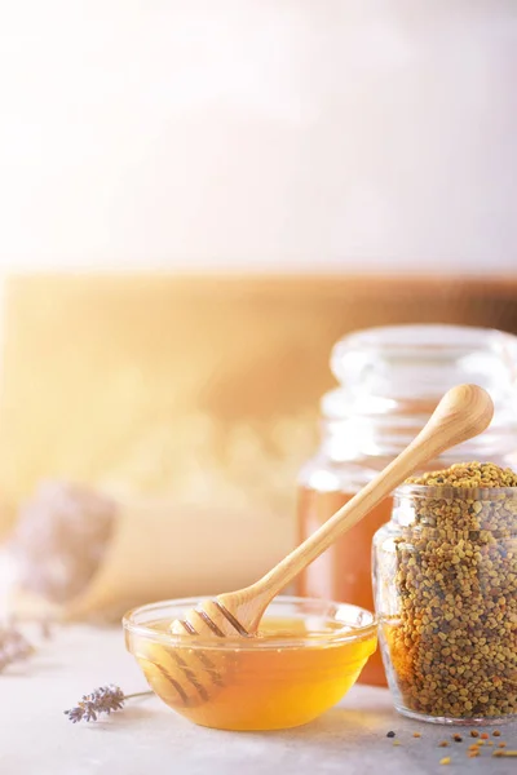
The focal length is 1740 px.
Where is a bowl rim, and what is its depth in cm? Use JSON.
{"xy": [256, 642], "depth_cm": 62.5}
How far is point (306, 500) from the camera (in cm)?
74.2
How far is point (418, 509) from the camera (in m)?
0.653
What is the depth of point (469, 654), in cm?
63.7
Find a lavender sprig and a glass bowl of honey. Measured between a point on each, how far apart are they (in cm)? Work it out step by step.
Lavender sprig: pixel (101, 703), depth: about 65.9 cm
Glass bowl of honey: pixel (255, 664), depth: about 62.2 cm
Offset across the image: about 6.2 cm
Depth offset = 65.9 - 62.2 = 3.7 cm
Distance = sqrt(offset across the image^2 + depth offset^2) = sqrt(6.2^2 + 3.7^2) = 7.2 cm
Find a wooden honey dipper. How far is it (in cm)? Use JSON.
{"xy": [422, 450], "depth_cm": 66.0}
